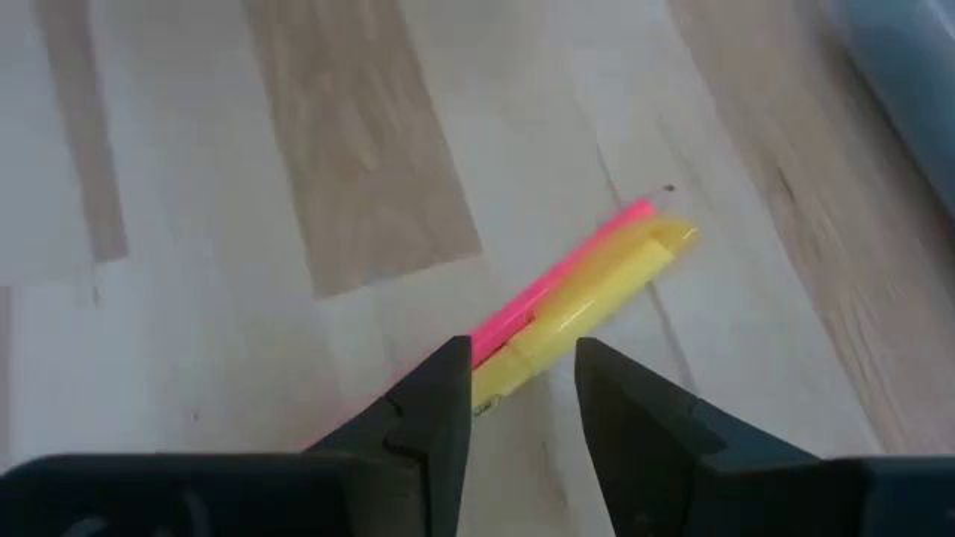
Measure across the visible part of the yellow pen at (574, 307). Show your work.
Physical size ~ 1.4 cm
Endpoints: (558, 289), (591, 327)
Size in the image = sqrt((591 - 558)**2 + (327 - 289)**2) = 50 px
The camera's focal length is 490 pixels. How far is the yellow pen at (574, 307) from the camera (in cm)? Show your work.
Distance from the camera = focal length * physical size / size in the image = 490 * 1.4 / 50 = 13.7 cm
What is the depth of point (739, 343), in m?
0.14
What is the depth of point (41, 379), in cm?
11.7
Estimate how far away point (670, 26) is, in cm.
16.2
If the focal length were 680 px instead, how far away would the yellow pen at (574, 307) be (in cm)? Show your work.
Distance from the camera = focal length * physical size / size in the image = 680 * 1.4 / 50 = 19.0 cm
